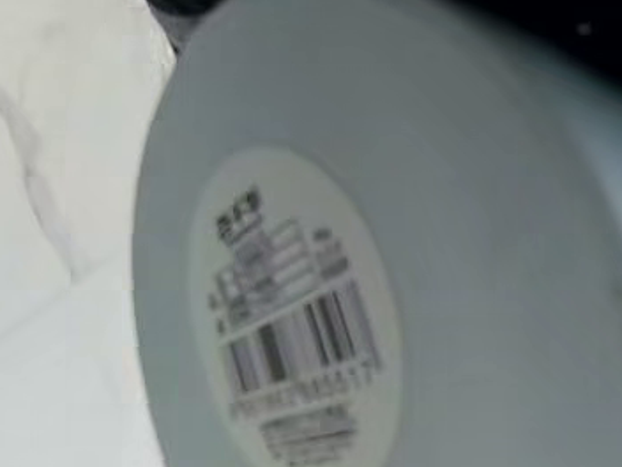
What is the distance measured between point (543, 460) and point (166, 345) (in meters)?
0.062

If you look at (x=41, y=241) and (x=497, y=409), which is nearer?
(x=497, y=409)

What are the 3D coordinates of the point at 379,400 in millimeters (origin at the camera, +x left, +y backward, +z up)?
(-8, -61, -19)

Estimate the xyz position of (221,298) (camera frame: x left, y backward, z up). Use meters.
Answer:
(0.012, -0.078, -0.009)

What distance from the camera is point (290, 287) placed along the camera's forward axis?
69 millimetres

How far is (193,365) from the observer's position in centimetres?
8.5

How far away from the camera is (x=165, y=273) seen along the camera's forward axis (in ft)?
0.291

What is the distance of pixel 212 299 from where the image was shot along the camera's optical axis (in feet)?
0.262

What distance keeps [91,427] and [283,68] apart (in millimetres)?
528

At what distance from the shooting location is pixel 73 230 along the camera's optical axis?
1.998 ft

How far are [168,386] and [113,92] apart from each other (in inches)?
26.62

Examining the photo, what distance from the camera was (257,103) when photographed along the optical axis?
7.0 centimetres

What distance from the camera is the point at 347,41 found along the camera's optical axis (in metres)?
0.060

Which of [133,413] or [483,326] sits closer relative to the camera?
[483,326]

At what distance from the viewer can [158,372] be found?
0.308 feet

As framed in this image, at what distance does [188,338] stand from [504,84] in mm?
59

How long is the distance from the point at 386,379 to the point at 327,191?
0.022 metres

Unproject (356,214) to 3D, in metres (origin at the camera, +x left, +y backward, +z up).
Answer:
(-0.005, -0.061, 0.002)

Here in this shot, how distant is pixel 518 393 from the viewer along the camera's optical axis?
0.159 ft
